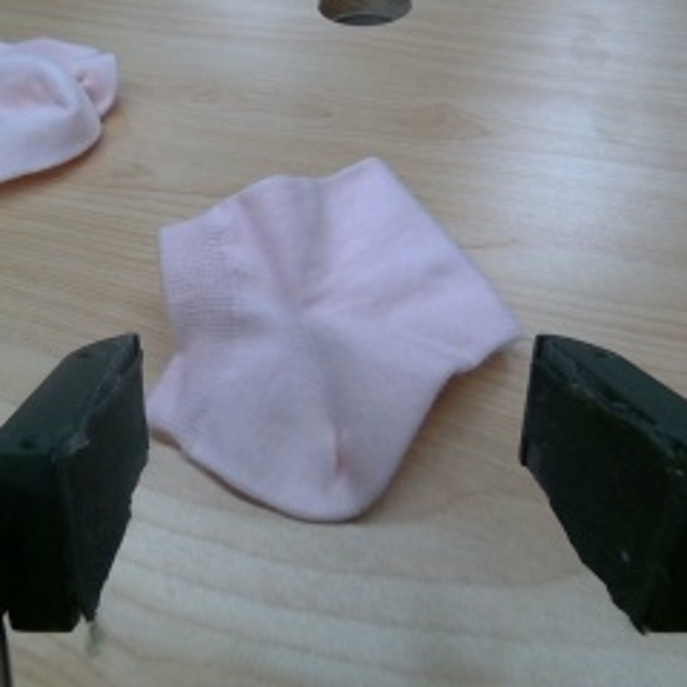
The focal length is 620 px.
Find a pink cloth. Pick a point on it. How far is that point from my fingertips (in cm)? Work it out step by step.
Where the fingertips would meet: pixel (334, 379), depth ≈ 11.2 cm
Pink cloth: pixel (333, 307), depth ≈ 17.4 cm
Forward = object depth - fingertip depth = 17.4 - 11.2 = 6.2 cm
Right of the fingertips ≈ 0.5 cm
Down from the fingertips ≈ -1.6 cm
Distance = √(forward² + right² + down²) = √(6.2² + 0.5² + (-1.6)²) = 6.4 cm
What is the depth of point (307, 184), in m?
0.192
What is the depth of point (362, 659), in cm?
13.9
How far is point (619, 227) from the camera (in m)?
0.218
